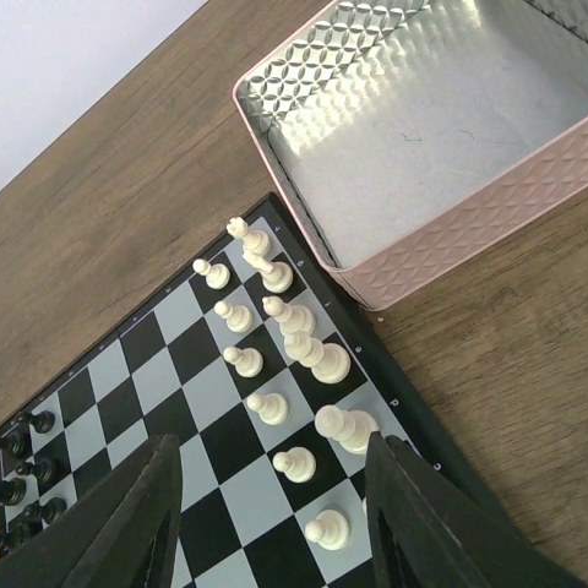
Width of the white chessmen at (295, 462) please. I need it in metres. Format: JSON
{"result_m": 0.015}
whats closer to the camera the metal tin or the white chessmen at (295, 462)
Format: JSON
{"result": "white chessmen"}
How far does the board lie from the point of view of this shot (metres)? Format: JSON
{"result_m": 0.297}
